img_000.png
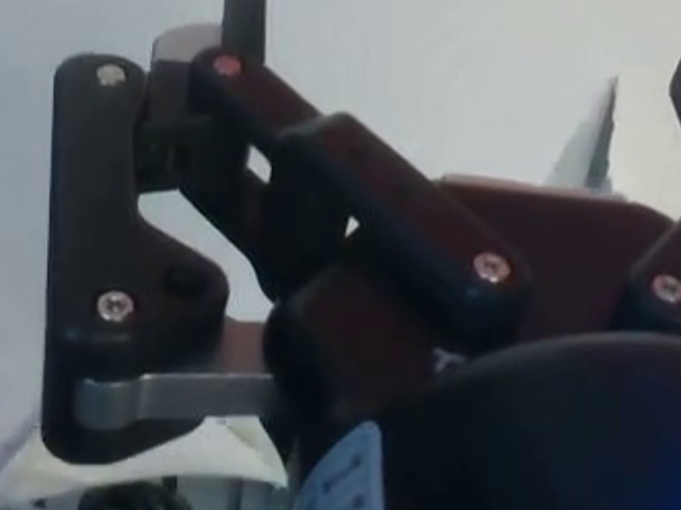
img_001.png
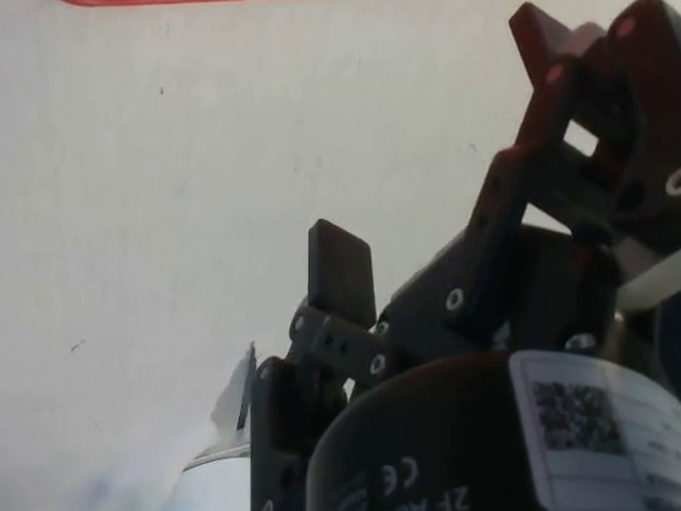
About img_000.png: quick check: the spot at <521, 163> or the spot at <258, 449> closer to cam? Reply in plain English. It looks like the spot at <521, 163> is nearer.
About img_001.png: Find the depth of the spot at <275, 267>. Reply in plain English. 0.647 m from the camera.
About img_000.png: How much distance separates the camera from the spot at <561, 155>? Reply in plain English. Around 0.589 m.
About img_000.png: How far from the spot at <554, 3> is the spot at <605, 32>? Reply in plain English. My estimate is 0.028 m.
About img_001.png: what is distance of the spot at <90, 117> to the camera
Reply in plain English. Close to 0.465 m.
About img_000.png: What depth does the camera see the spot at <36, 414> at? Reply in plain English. The spot at <36, 414> sits about 0.722 m away.
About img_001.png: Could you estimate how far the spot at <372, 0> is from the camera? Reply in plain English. Close to 0.480 m.
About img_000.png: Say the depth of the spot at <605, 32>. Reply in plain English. I'd estimate 0.543 m.
